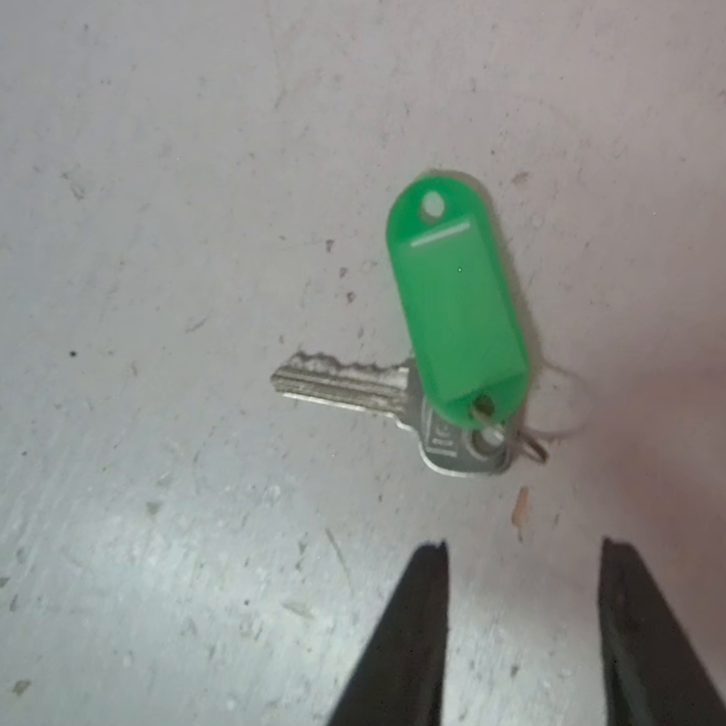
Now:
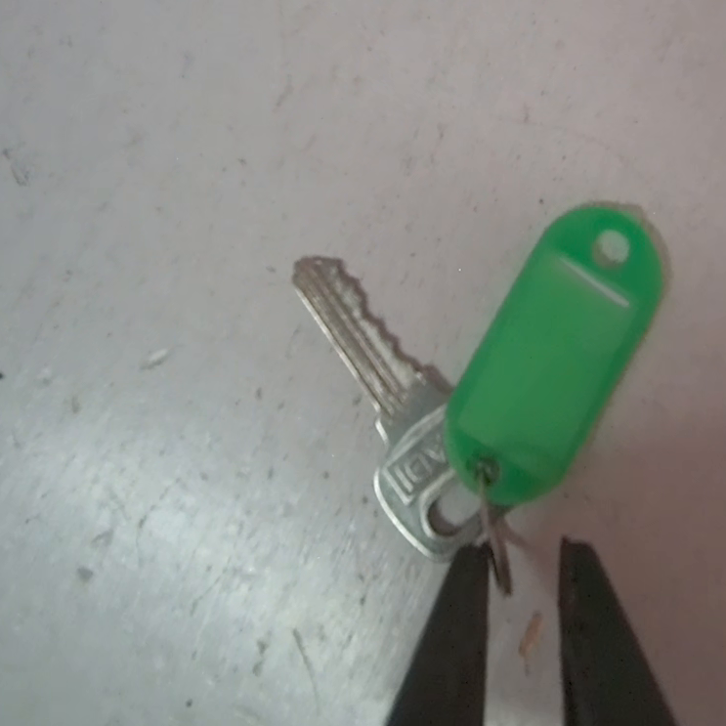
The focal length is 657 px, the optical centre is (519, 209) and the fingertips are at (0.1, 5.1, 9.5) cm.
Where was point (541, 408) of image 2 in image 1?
[485, 342]
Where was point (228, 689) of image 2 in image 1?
[277, 586]
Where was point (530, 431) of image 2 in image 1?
[494, 363]
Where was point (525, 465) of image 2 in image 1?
[506, 386]
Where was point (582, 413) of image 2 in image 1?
[510, 327]
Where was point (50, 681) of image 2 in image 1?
[132, 599]
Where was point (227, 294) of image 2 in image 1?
[249, 262]
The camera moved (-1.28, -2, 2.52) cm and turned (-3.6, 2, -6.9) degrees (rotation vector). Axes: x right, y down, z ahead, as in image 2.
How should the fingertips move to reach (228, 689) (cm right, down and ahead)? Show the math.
Same point in image 1: (277, 586)
Lens distortion: small
Without the rotation = (277, 586) rotated by (3.6, -2, 6.9) degrees = (218, 506)
Shift in y = 506 − 689 = -183 px
Pixels from centre = 506 − 209 = 297 px
Depth = (focal length × move down − pixels from centre × move ahead) ÷ shift = (657 × (-2) − 297 × 2.52) ÷ (-183) = (-1314 − 748.44) ÷ (-183) = -2062.44 ÷ (-183) = 11.3 cm
Right of the camera ≈ -5.0 cm
Down from the camera ≈ 7.7 cm
Offset = (right, down, depth) − fingertips = (-5.0, 7.7, 11.3) − (0.1, 5.1, 9.5) = (-5.1, 2.6, 1.8) cm
Between the fingers? no
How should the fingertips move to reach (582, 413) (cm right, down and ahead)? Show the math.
Same point in image 1: (510, 327)
Lens distortion: small
Without the rotation = (510, 327) rotated by (3.6, -2, 6.9) degrees = (476, 282)
Shift in y = 282 − 413 = -131 px
Pixels from centre = 282 − 209 = 73 px
Depth = (focal length × move down − pixels from centre × move ahead) ÷ shift = (657 × (-2) − 73 × 2.52) ÷ (-131) = (-1314 − 183.96) ÷ (-131) = -1497.96 ÷ (-131) = 11.4 cm
Right of the camera ≈ 1.1 cm
Down from the camera ≈ 3.3 cm
Offset = (right, down, depth) − fingertips = (1.1, 3.3, 11.4) − (0.1, 5.1, 9.5) = (1.0, -1.8, 1.9) cm
Between the fingers? no
